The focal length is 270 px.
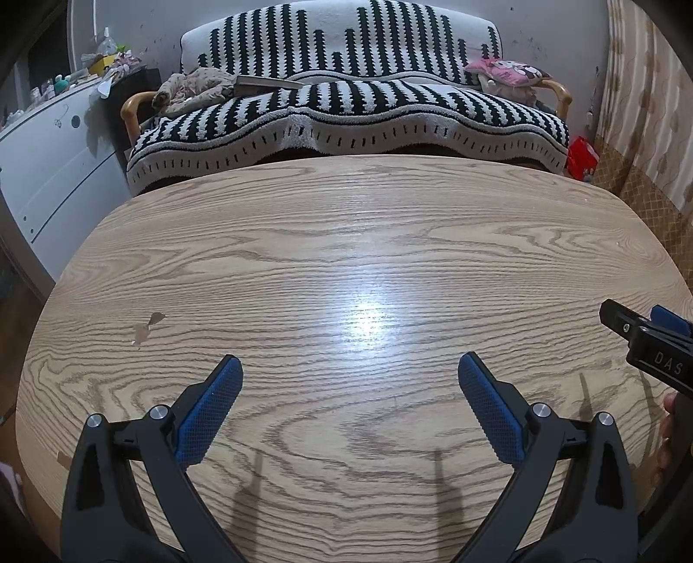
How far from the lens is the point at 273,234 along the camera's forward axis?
264 mm

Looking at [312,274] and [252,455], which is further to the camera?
[312,274]

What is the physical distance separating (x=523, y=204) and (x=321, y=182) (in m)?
0.280

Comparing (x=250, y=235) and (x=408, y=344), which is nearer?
(x=408, y=344)

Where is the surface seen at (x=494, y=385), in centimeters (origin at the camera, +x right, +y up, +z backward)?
(5.2, -3.7, -7.9)

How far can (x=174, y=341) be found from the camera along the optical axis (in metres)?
0.185

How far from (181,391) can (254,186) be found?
278mm

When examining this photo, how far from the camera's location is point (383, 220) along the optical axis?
0.893ft

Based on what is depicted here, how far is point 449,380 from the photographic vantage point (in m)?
0.162

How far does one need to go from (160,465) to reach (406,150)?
32.45 inches

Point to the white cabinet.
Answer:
[52,143]

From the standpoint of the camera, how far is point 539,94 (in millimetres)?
722

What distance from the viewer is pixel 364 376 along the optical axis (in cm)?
16.8

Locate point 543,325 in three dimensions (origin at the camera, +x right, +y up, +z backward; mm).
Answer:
(168, -37, -182)

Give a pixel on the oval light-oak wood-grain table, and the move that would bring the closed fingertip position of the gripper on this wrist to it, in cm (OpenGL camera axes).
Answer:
(346,243), offset (0.0, 7.1, -12.1)

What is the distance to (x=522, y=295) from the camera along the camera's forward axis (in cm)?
20.3

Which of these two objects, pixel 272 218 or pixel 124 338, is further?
pixel 272 218

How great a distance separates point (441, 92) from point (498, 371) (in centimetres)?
87.5

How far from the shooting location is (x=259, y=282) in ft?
0.731
